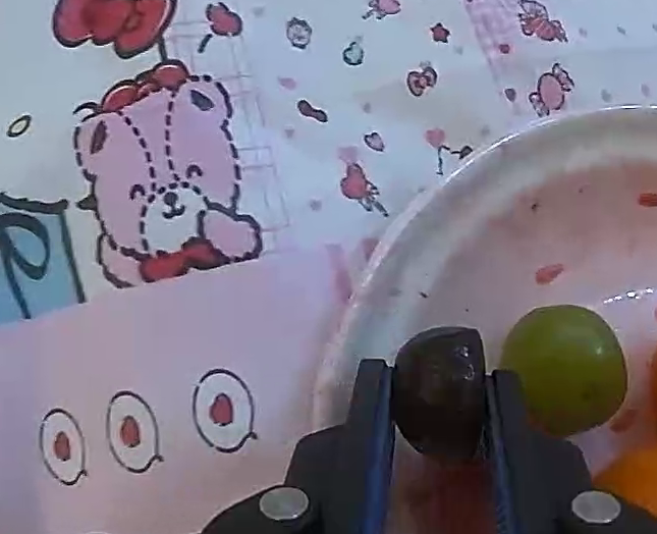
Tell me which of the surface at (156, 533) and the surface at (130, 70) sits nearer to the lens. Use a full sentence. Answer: Of the surface at (156, 533) and the surface at (130, 70), the camera is closer to the surface at (156, 533).
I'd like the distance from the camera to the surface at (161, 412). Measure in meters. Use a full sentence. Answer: In camera coordinates, the surface at (161, 412) has a depth of 0.141 metres.
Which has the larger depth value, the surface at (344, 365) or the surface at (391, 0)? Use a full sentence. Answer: Of the surface at (344, 365) and the surface at (391, 0), the camera is farther from the surface at (391, 0).
